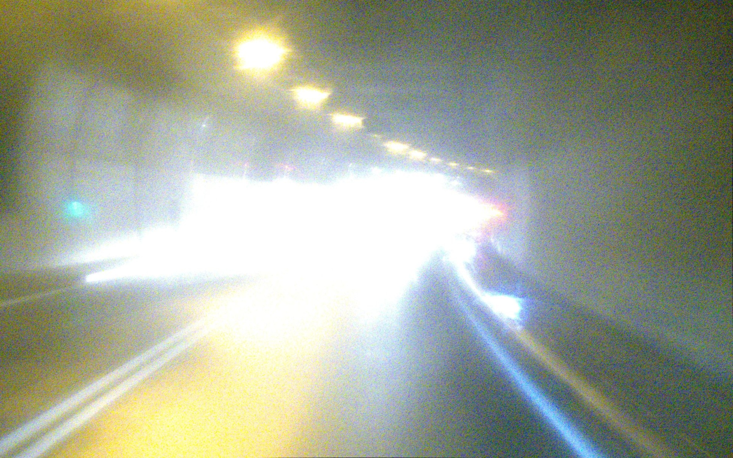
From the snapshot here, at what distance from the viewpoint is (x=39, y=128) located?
2673cm

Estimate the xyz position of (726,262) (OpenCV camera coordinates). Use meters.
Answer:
(3.14, 0.33, 11.34)

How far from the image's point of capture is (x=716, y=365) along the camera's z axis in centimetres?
1110

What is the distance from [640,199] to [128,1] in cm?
1022

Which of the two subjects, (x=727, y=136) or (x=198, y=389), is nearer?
(x=198, y=389)

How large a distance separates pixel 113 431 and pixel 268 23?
1691cm

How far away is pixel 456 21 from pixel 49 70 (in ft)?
27.5

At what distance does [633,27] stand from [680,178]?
2469 millimetres

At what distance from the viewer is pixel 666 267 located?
13.8 metres

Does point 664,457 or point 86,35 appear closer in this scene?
point 664,457

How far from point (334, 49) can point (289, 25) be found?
3.43 m

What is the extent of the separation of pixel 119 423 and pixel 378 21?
54.4 feet

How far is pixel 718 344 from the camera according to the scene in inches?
443

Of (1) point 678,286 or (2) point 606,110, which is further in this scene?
(2) point 606,110

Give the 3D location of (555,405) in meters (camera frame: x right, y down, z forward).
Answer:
(1.47, 1.38, 10.01)

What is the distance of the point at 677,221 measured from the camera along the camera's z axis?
13.6 m

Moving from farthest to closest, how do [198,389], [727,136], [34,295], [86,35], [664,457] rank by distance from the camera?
[86,35]
[34,295]
[727,136]
[198,389]
[664,457]

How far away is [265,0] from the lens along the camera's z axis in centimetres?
2223

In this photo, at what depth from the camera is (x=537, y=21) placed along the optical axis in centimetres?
2205

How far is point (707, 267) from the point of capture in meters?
12.0

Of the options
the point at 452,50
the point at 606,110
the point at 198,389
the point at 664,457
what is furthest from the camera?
the point at 452,50

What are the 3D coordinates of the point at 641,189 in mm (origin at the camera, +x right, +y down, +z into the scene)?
(3266, -403, 15411)

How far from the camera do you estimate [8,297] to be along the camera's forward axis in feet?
66.3
